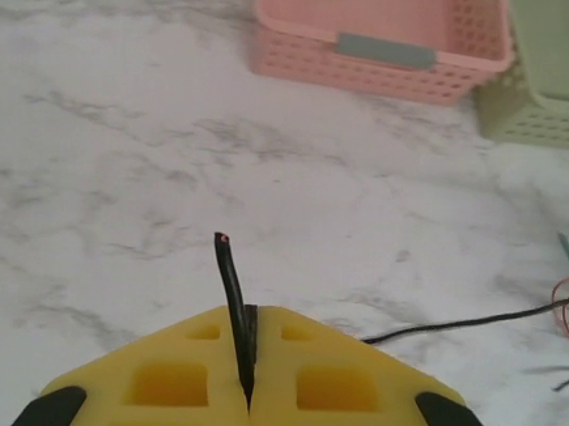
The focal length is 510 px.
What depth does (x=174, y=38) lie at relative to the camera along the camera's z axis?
447mm

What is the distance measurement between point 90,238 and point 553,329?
374 mm

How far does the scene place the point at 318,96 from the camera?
1.507ft

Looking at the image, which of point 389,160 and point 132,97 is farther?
point 389,160

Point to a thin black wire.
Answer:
[234,289]

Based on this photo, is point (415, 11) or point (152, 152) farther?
point (415, 11)

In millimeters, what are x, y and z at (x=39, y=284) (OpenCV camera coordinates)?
(-175, 51, 355)

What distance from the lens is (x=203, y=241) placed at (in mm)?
392

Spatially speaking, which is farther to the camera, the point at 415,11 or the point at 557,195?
the point at 415,11

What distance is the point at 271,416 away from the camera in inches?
2.46

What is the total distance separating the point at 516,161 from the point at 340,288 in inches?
8.45

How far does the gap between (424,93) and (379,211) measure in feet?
0.388

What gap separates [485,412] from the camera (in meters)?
0.398

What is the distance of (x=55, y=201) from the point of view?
0.376m

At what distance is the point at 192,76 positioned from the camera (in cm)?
43.8

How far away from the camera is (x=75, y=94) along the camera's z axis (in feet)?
1.339

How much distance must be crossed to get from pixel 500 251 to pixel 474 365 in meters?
0.100

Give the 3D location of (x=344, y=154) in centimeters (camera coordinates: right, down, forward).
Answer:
(5.2, -5.1, 44.6)
